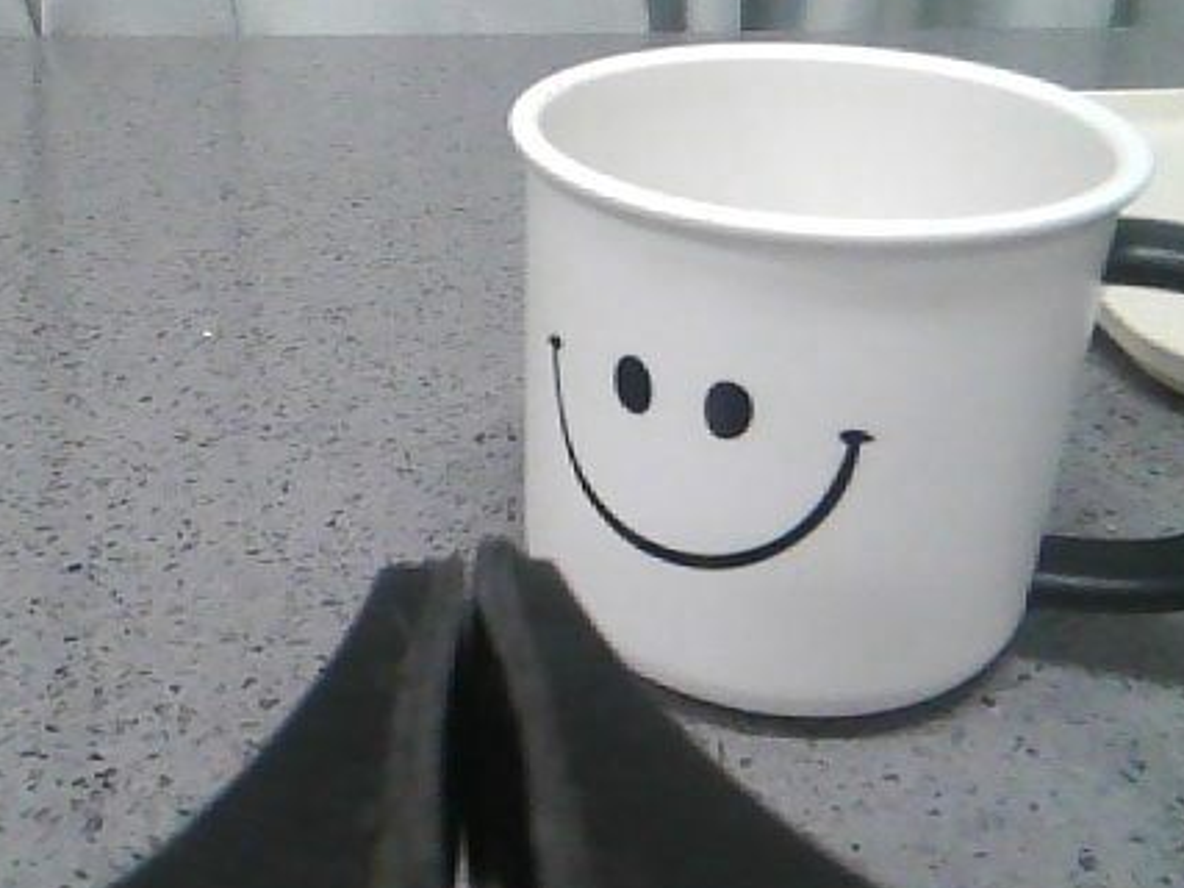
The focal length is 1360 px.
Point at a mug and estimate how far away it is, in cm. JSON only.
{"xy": [816, 265], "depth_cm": 17.3}
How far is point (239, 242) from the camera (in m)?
0.398
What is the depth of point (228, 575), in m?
0.250
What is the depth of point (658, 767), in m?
0.081
